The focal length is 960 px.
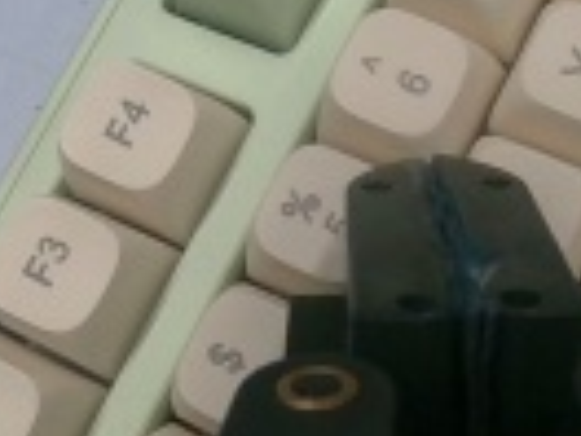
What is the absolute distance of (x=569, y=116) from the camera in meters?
0.107

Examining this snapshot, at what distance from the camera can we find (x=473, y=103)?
112 mm

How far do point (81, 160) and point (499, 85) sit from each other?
0.164 ft

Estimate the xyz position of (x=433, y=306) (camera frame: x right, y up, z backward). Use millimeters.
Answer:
(12, -7, -78)

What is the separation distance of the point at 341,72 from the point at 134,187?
28mm

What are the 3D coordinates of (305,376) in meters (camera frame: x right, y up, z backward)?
(0.001, -0.013, -0.077)

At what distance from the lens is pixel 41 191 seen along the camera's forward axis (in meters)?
0.122

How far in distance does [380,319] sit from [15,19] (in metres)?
0.127

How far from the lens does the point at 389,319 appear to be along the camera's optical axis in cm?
7.6

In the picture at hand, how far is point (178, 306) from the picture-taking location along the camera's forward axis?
0.380 ft

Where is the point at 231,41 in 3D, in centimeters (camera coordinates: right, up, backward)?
(-0.7, 2.3, -12.8)

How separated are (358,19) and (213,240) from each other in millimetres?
33

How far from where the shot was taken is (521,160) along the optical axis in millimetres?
107

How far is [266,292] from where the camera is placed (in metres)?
0.108

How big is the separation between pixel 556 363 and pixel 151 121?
0.060 metres

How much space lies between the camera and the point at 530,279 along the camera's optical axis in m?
0.079

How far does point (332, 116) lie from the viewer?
4.43 inches
